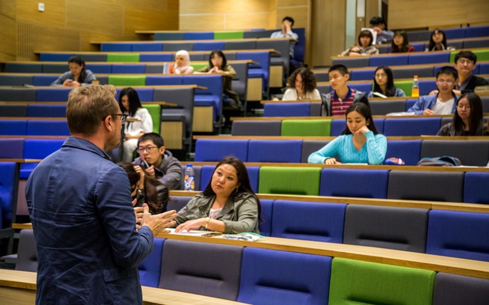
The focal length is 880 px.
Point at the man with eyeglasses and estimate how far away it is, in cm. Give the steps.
Location: (88, 211)
Endpoints: (87, 87), (91, 303)
Size in the image = √((91 - 87)² + (303 - 87)²) = 216 px
Actual size ≈ 104.1 cm
Distance from the camera = focal length × actual size / size in the image = 880 × 104.1 / 216 = 424.1 cm
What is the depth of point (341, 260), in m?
5.140
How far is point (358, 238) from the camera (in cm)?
604.6
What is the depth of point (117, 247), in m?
4.190
